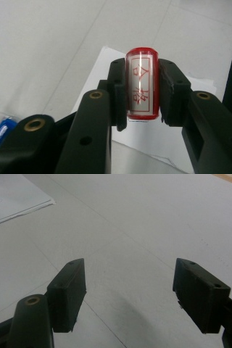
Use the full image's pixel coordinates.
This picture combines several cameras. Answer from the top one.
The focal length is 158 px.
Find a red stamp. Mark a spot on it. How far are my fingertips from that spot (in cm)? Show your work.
Where the fingertips would meet: at (137, 80), depth ~ 10.8 cm
Red stamp: at (142, 87), depth ~ 10.1 cm
Forward = object depth - fingertip depth = 10.1 - 10.8 = -0.7 cm
Right of the fingertips ~ 0.3 cm
Down from the fingertips ~ 0.5 cm
Straight-line distance = sqrt(forward**2 + right**2 + down**2) = sqrt((-0.7)**2 + 0.3**2 + 0.5**2) = 0.9 cm
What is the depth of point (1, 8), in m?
0.23
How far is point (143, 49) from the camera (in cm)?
10.1
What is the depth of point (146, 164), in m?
0.17
